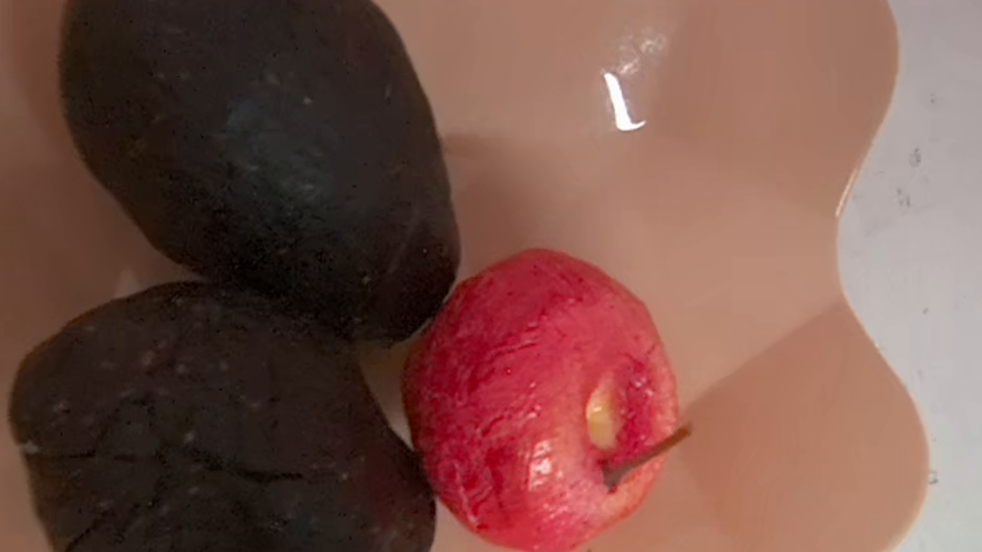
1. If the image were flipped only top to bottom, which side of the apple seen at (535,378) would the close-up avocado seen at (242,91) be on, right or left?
left
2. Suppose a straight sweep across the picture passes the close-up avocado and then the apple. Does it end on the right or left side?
right
